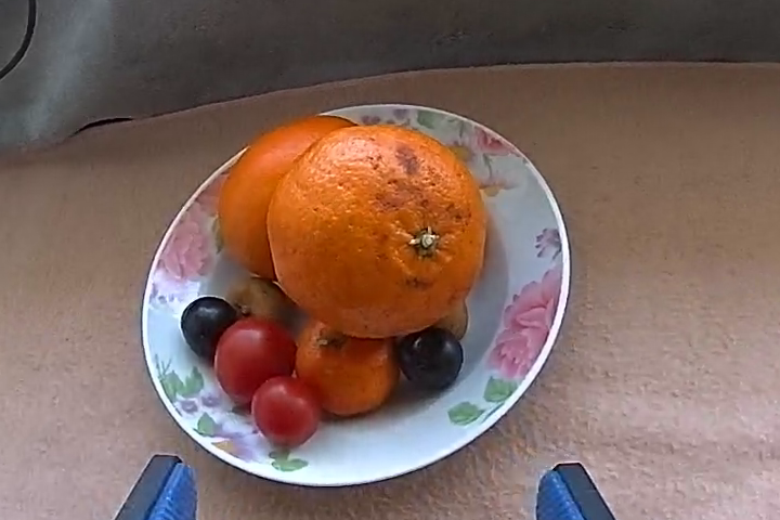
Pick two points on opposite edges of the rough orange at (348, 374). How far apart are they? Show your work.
Physical span ≈ 3.8 cm
Opposite edges: (296, 361), (396, 386)
Apparent span = sqrt((396 - 296)^2 + (386 - 361)^2) = 103 px
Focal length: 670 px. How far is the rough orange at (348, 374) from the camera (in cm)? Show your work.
Distance = focal length * physical span / apparent span = 670 * 3.8 / 103 = 24.7 cm
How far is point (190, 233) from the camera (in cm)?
30.4
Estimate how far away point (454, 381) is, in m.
0.246
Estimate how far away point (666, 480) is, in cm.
21.9
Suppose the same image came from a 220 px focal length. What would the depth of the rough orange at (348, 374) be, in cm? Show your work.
Distance = focal length * physical span / apparent span = 220 * 3.8 / 103 = 8.1 cm
